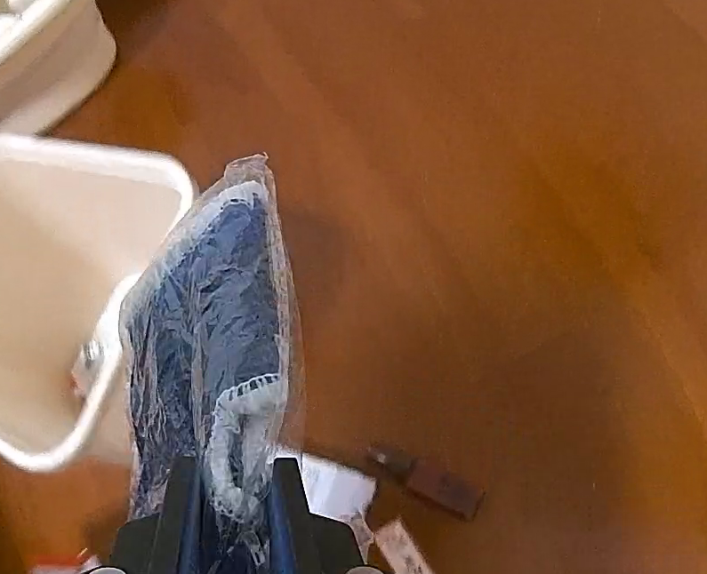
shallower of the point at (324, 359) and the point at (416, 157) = point at (324, 359)
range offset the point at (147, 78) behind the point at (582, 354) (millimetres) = 222
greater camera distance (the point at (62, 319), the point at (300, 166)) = point at (300, 166)
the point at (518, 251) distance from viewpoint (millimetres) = 559
